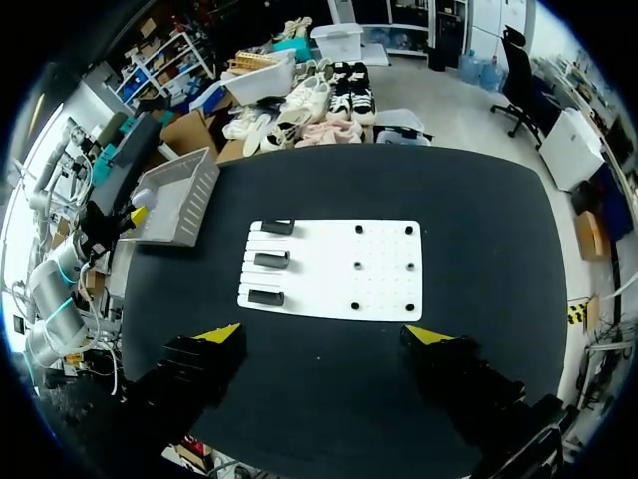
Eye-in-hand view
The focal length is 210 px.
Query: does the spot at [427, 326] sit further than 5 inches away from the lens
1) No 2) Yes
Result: 2
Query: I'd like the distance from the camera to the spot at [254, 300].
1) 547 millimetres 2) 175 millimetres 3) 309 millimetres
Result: 3
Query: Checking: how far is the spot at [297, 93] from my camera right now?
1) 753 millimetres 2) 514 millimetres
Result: 1
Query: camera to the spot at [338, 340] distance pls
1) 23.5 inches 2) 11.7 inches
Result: 2
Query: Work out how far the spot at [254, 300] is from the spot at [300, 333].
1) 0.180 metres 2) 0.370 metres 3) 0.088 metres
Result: 3
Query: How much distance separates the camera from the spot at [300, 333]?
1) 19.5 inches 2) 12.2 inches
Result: 2
